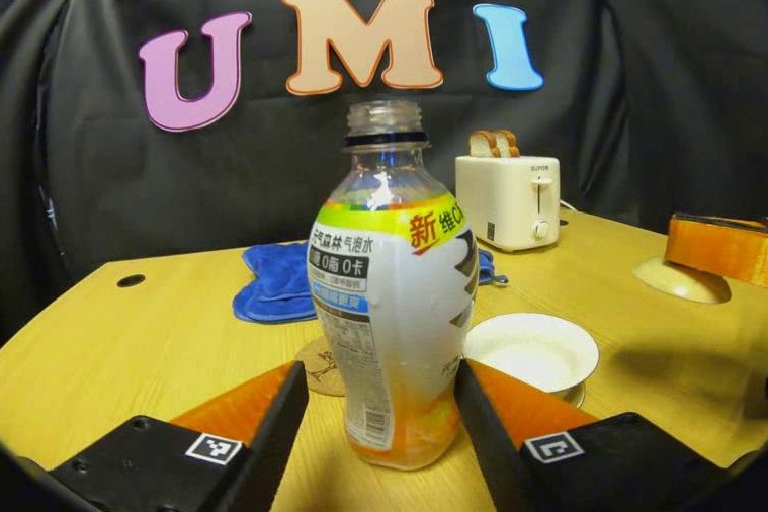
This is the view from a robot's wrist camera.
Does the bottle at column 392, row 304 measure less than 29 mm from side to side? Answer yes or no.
No.

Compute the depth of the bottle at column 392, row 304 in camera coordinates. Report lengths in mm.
93 mm.

